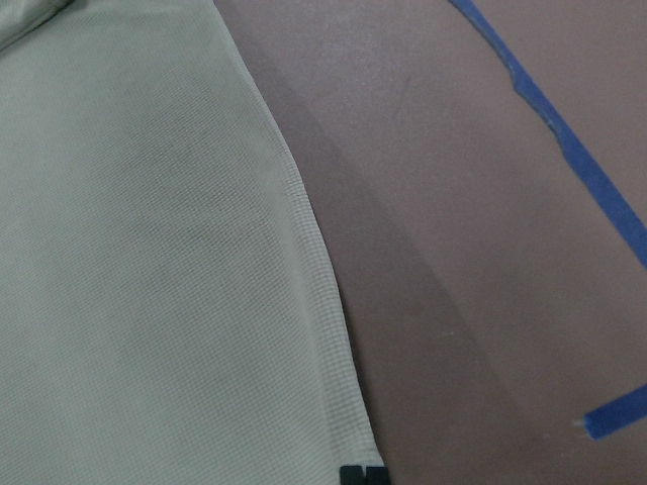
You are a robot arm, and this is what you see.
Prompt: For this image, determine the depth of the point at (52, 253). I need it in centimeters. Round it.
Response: Roughly 27 centimeters.

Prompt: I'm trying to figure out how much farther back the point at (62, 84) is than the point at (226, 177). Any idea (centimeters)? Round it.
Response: Roughly 5 centimeters.

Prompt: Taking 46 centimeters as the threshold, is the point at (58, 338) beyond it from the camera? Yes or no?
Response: No.

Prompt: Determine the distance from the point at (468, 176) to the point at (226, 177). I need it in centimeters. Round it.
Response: Roughly 12 centimeters.

